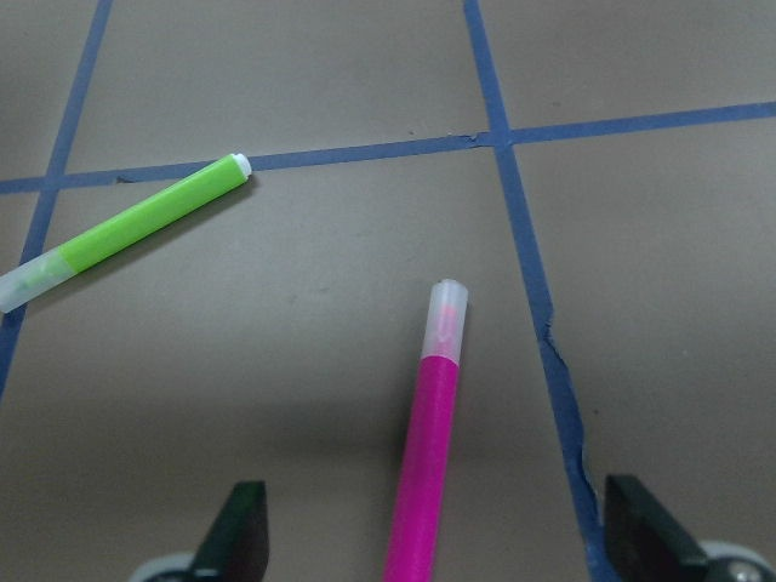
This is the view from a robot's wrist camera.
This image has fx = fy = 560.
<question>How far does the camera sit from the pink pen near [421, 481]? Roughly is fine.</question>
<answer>0.20 m</answer>
